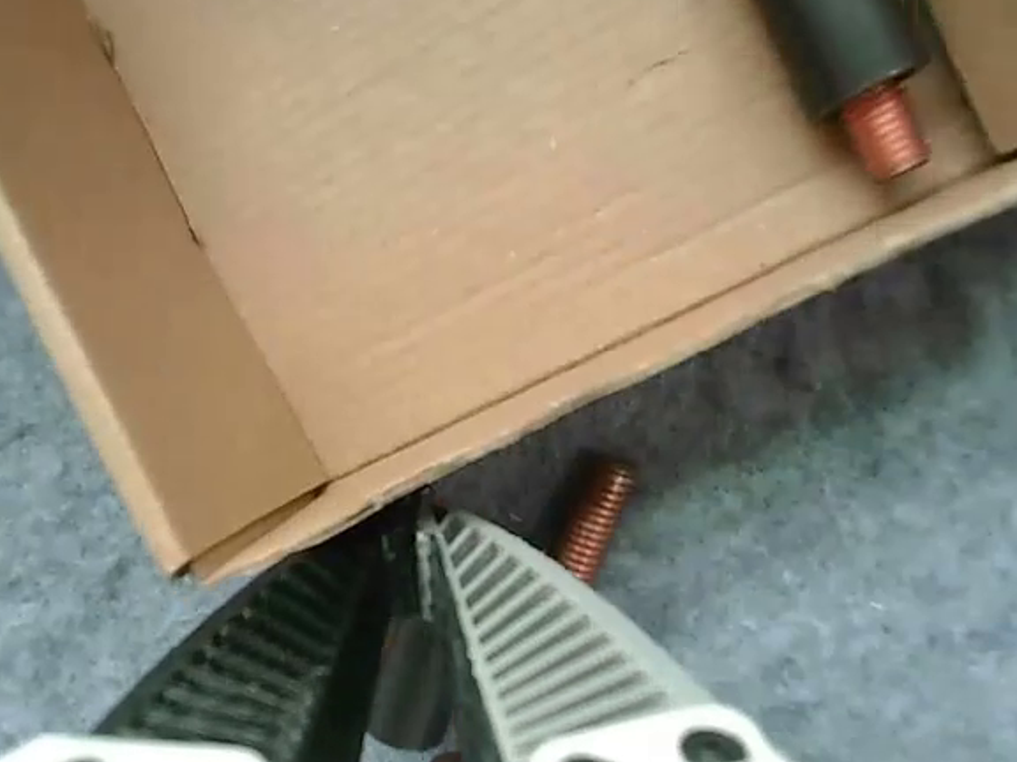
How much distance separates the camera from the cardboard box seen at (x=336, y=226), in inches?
5.9
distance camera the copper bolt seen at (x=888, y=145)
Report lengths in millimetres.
122
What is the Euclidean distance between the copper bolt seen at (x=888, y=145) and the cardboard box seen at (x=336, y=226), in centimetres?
9.2
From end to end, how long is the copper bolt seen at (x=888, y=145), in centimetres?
1.3
